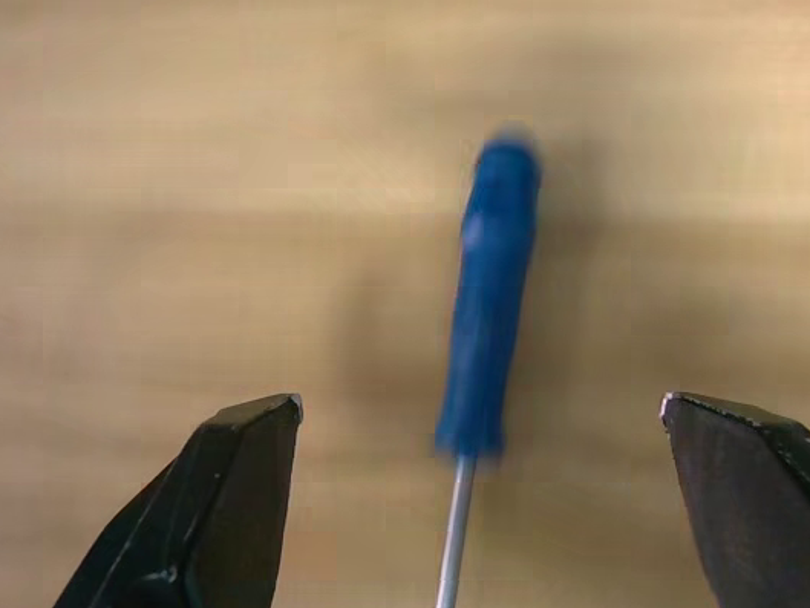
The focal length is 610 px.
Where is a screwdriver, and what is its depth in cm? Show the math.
Location: (501, 210)
Edge pixels: (446, 393), (503, 401)
Apparent size = sqrt((503 - 446)**2 + (401 - 393)**2) = 58 px
Real size ~ 1.4 cm
Depth = focal length * real size / apparent size = 610 * 1.4 / 58 = 14.7 cm
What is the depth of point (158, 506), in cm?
6.7
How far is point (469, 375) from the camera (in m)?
0.148
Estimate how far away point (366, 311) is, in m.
0.170
